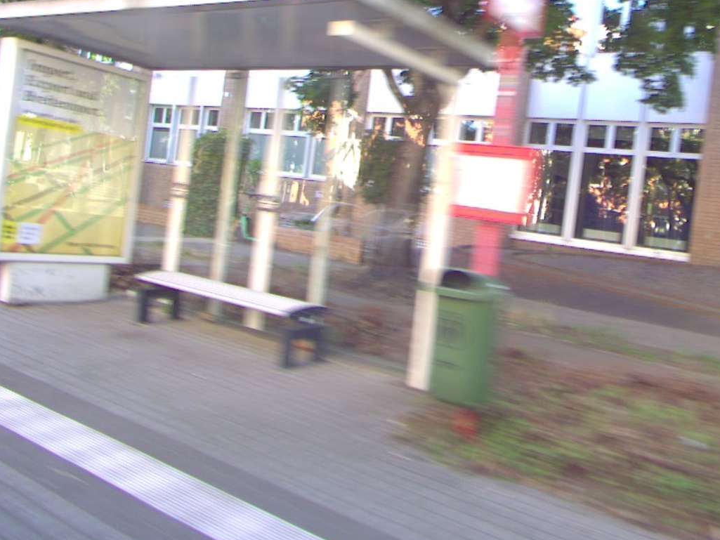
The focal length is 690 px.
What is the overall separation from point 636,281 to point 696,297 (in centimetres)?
123

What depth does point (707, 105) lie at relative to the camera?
14.9 metres

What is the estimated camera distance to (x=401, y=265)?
9.92 metres

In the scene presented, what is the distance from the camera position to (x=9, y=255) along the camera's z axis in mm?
6612

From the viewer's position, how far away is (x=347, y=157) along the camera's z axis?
46.5ft

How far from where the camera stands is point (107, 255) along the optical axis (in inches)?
289

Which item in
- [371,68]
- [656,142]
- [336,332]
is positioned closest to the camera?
[371,68]

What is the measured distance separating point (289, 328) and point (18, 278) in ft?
7.91

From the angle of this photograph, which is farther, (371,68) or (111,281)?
(111,281)

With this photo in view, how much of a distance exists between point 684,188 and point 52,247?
2768 cm

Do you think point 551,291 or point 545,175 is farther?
point 545,175

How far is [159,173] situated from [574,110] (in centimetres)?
1684

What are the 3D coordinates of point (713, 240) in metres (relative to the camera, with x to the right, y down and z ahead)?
(7.82, -0.61, 14.40)

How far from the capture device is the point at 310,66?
19.5 ft

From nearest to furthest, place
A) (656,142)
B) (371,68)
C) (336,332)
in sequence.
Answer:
1. (371,68)
2. (336,332)
3. (656,142)

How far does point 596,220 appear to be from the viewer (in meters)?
18.2

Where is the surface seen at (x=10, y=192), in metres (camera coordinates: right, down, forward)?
(-3.02, -0.67, 6.58)

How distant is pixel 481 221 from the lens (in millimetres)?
3920

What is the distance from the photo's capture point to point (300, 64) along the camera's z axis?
5.95 m

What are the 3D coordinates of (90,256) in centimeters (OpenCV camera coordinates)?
(-256, -14, 718)

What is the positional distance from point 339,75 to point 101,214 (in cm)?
291

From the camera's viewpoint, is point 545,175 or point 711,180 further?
point 545,175

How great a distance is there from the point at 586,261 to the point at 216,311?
32.6ft
